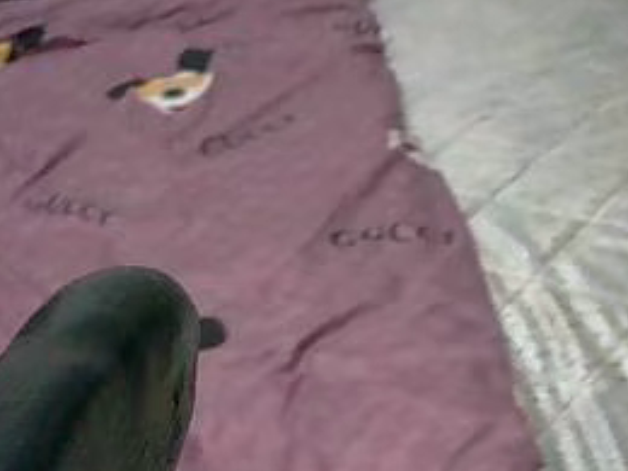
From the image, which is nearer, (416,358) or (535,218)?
(416,358)

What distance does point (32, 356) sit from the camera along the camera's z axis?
8.2 centimetres

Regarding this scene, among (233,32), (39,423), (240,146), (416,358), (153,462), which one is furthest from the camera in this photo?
(233,32)

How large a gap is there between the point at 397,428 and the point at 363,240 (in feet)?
0.714

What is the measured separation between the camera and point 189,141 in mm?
970

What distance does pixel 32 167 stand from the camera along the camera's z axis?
3.192 ft

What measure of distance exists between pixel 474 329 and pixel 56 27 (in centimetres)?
76.8

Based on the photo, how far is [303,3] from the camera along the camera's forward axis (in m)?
1.204

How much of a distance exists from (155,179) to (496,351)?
15.86 inches

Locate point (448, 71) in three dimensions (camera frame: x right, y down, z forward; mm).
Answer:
(149, -182, 1075)

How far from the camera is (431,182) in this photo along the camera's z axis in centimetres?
84.3

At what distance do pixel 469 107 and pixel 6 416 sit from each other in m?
0.946

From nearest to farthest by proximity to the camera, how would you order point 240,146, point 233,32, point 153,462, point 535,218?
1. point 153,462
2. point 535,218
3. point 240,146
4. point 233,32

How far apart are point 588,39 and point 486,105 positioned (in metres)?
0.193

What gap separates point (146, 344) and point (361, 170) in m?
0.773

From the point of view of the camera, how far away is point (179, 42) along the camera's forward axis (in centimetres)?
116.8

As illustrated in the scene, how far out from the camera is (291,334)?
692 millimetres

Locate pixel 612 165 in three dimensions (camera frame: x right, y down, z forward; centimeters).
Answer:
(26.5, -6.3, 84.7)

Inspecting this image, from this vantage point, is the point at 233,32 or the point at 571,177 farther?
the point at 233,32

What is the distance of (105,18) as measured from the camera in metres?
1.229

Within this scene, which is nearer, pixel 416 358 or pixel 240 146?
pixel 416 358

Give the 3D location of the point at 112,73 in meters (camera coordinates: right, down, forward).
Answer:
(-0.221, -0.180, 1.127)

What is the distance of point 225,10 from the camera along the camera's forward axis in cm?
121.9
